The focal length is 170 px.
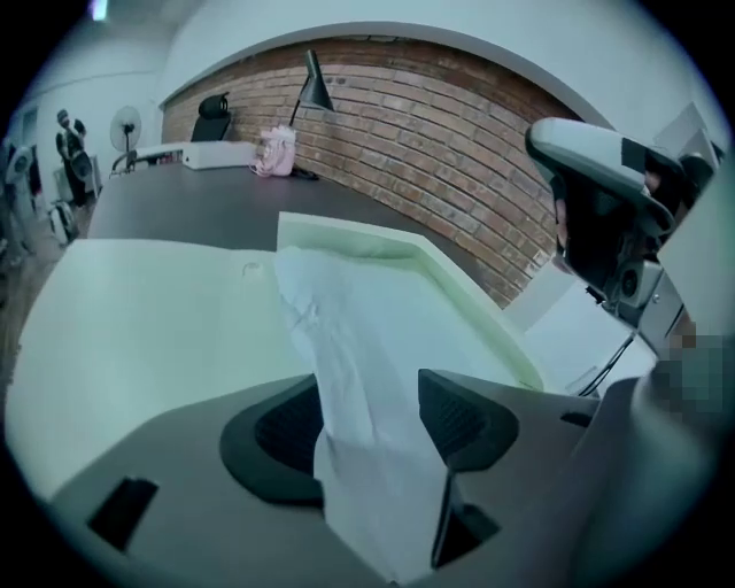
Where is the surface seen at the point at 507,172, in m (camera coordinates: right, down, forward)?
(0.468, -0.404, 0.422)

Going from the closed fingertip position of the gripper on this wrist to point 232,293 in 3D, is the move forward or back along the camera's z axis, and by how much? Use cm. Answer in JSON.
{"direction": "forward", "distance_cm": 3.3}

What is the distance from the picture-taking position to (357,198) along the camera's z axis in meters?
0.582

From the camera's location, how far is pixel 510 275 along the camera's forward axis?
1.869ft

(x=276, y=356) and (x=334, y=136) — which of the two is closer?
(x=276, y=356)

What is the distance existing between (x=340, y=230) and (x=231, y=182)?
42.7 cm

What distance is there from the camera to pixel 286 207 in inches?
12.81

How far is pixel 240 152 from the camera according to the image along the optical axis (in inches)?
17.87

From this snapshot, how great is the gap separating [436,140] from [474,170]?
6.61 inches

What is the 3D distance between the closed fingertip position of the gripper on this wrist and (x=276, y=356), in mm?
82

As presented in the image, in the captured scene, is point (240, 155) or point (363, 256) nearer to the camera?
point (363, 256)

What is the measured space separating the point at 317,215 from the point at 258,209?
0.391 feet

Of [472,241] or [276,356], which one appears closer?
[276,356]

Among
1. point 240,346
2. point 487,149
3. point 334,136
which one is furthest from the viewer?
point 334,136

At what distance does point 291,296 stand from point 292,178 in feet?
1.918

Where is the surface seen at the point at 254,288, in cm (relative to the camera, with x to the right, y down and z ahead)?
(-11.5, -0.4, 15.7)

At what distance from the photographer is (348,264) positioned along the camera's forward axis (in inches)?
8.79

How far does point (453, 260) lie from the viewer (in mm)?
464

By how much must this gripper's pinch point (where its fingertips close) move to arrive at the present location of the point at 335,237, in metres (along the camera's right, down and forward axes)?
(-0.048, -0.123, 0.101)

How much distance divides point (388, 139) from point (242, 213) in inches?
23.27

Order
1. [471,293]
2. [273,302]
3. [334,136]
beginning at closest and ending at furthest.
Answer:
[273,302] → [471,293] → [334,136]

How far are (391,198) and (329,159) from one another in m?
0.337

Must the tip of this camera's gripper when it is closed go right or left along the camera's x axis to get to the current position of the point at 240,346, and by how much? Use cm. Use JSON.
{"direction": "left", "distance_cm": 10.9}

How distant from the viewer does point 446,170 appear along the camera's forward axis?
0.508 m

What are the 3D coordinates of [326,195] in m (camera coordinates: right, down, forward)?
(-0.126, -0.294, 0.481)

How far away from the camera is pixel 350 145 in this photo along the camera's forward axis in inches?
22.95

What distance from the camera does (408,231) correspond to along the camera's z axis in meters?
0.491
